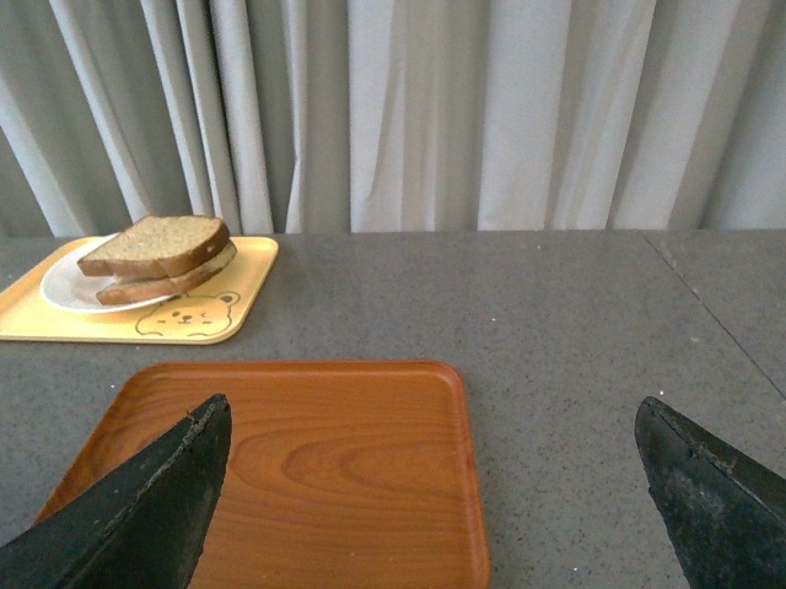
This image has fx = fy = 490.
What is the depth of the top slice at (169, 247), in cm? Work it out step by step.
True size ≈ 14.7 cm
Endpoints: (98, 247), (224, 247)
Apparent size = 224 - 98 = 126 px
Distance from the camera = focal length * true size / apparent size = 490 * 14.7 / 126 = 57.2 cm
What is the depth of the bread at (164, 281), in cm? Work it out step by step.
True size ≈ 15.0 cm
Endpoints: (102, 303), (233, 257)
Apparent size = sqrt((233 - 102)^2 + (303 - 257)^2) = 139 px
Distance from the camera = focal length * true size / apparent size = 490 * 15.0 / 139 = 52.9 cm
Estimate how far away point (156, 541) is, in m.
0.073
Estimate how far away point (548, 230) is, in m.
0.711
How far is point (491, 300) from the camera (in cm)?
56.8
